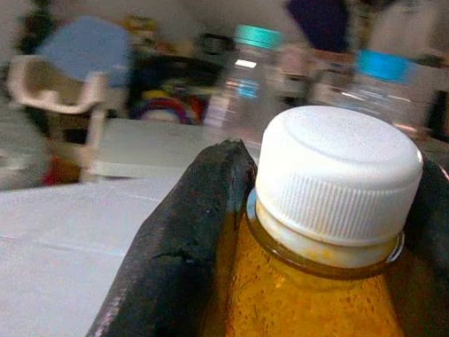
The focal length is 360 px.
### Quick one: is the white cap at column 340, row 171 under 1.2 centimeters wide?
no

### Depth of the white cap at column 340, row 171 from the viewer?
About 5.8 centimeters.

